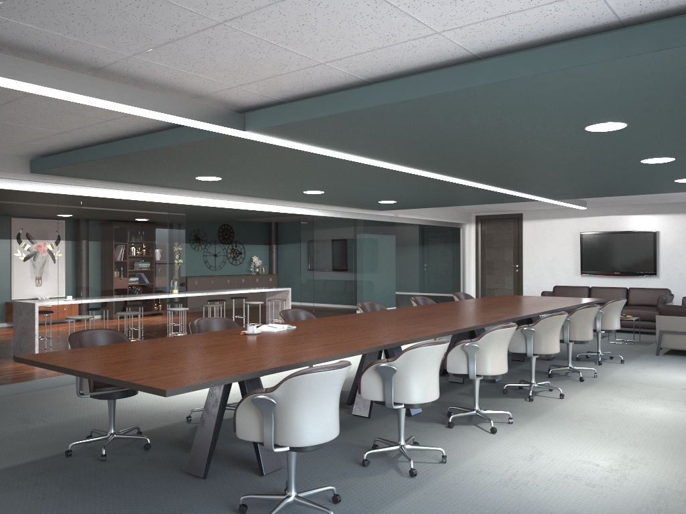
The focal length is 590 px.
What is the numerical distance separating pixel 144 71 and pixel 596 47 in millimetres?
2135

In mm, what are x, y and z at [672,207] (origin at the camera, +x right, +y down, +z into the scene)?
(5777, -874, 10402)

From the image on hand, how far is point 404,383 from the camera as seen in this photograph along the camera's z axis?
134 inches

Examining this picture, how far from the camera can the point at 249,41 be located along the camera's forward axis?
2609mm

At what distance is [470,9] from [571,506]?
239cm

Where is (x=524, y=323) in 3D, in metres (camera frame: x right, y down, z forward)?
(2.20, 0.81, 7.22)

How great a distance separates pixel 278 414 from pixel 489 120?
79.9 inches

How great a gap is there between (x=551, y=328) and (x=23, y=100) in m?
4.33

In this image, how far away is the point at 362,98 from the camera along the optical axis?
3144mm

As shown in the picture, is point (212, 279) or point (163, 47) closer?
point (163, 47)

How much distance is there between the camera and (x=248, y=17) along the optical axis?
235 cm

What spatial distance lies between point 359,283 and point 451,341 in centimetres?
366

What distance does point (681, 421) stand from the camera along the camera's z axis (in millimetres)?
4490

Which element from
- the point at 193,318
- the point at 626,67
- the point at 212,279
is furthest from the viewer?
the point at 212,279

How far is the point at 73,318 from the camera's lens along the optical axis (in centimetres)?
591

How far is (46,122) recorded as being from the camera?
4.13 m

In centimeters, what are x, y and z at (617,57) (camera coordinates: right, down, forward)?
(109, -80, 237)

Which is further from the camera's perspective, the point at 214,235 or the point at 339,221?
the point at 214,235

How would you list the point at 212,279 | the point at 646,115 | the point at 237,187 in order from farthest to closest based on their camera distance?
1. the point at 212,279
2. the point at 237,187
3. the point at 646,115

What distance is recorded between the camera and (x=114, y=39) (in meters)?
2.57

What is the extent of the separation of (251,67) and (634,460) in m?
3.20

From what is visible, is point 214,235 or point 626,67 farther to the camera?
point 214,235

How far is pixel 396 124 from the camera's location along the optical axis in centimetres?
353
